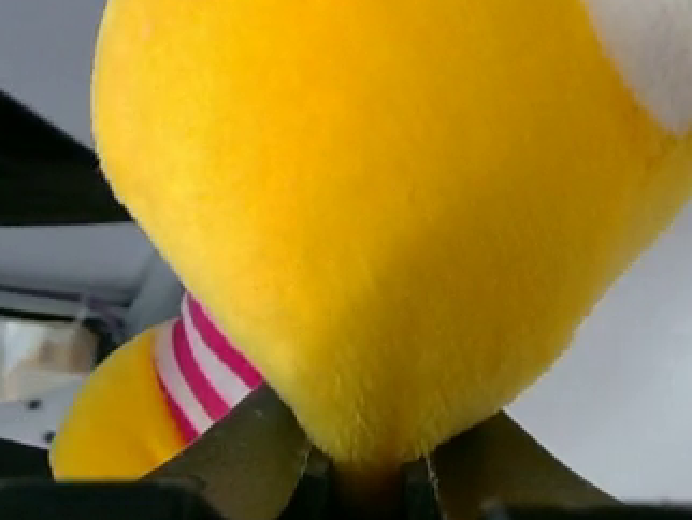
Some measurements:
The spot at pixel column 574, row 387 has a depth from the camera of 16.0 in.
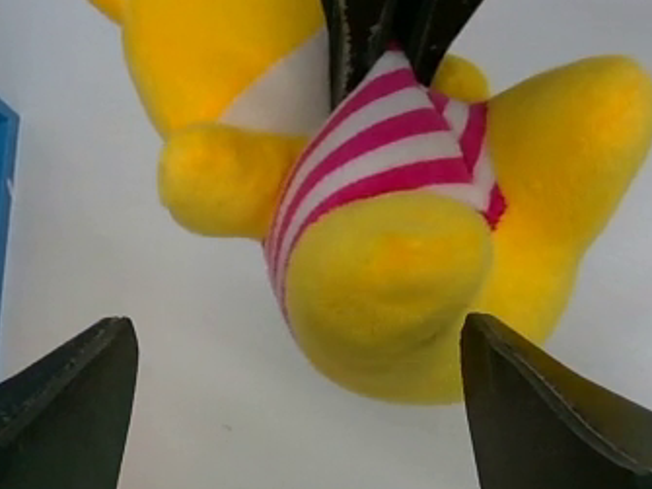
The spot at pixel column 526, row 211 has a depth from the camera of 6.6 in.
